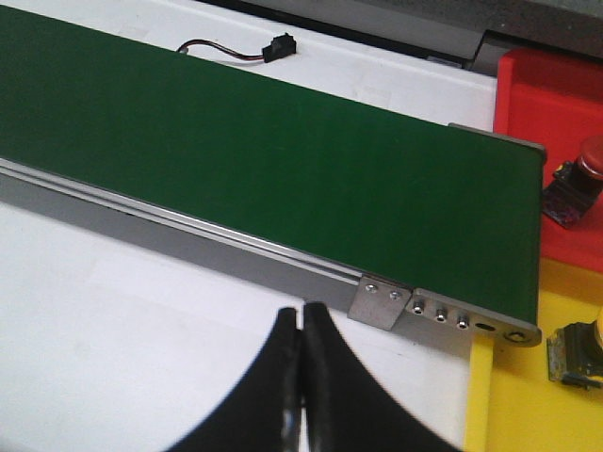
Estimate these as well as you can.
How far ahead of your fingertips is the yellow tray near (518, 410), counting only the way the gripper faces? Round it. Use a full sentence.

For the fingertips to be even with the yellow tray near (518, 410), the arm must advance 16 cm.

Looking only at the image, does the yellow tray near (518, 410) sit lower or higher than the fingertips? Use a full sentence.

The yellow tray near (518, 410) is lower in the image.

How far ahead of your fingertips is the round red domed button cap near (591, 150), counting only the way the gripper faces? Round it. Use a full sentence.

For the fingertips to be even with the round red domed button cap near (591, 150), the arm must advance 25 cm.

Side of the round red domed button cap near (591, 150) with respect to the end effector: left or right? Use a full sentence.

Relative to the gripper, the round red domed button cap near (591, 150) is on the right.

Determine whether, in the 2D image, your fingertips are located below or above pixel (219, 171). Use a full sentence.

The fingertips appear below pixel (219, 171) in the 2D image.

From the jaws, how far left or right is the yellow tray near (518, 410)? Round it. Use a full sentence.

The lateral shift required before the jaws line up with the yellow tray near (518, 410) is 15 cm to the right.

